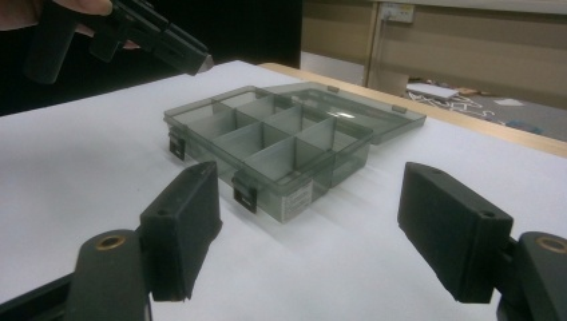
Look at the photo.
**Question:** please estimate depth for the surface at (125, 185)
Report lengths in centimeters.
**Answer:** ~28.4 centimeters.

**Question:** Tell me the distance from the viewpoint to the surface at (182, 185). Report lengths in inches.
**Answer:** ~3.1 inches.

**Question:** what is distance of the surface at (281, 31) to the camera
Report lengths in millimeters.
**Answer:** ~1388 millimeters.

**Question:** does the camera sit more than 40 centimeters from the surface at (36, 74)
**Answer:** Nope.

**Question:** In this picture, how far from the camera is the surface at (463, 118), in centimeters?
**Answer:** ~45.0 centimeters.

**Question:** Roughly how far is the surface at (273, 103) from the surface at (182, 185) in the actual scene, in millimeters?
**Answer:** ~305 millimeters.

